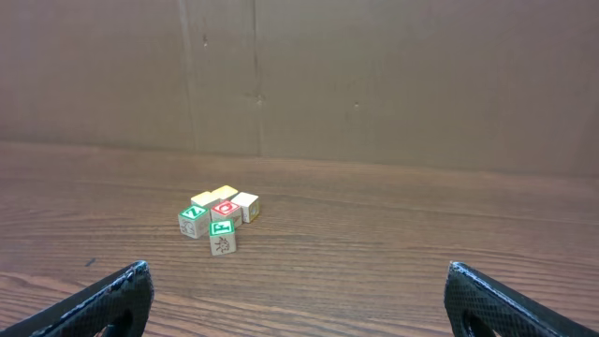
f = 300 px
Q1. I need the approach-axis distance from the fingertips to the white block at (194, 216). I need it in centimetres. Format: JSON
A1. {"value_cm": 26}

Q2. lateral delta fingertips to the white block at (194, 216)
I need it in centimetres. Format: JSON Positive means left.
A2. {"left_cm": 14}

